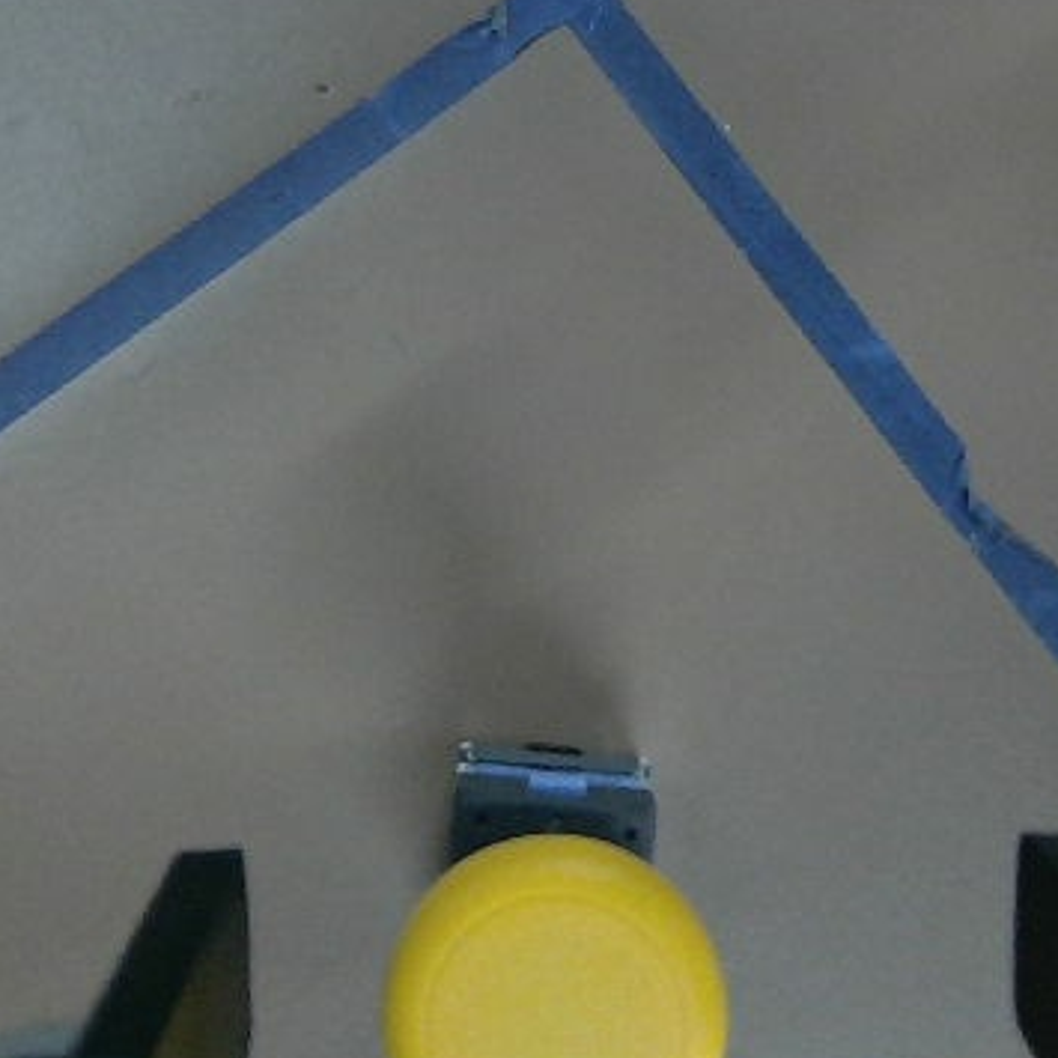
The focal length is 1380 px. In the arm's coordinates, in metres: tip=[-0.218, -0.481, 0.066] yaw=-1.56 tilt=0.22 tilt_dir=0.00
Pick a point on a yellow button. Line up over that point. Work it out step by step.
Yellow button: at (558, 970)
Going straight down, the gripper lands at: (626, 896)
Gap right in the picture: about -0.008 m
Gap up in the picture: about -0.005 m
Picture right, in the arm's axes = (cos(yaw), sin(yaw)) = (cos(-1.56), sin(-1.56)) = (0.011, -1.000)
Picture up, in the arm's axes = (-sin(yaw), cos(yaw)) = (1.000, 0.011)
Move = gap right * picture right + gap up * picture up = -0.008 * (0.011, -1.000) + (-0.005) * (1.000, 0.011) = (-0.005, 0.008) m
New position = tip + move = (-0.218, -0.481) + (-0.005, 0.008) = (-0.223, -0.473) m
Distance to move = sqrt((-0.005)^2 + 0.008^2) = 0.009 m
Already lined up (within 0.02 m)? 0.009 < 0.02, so yes
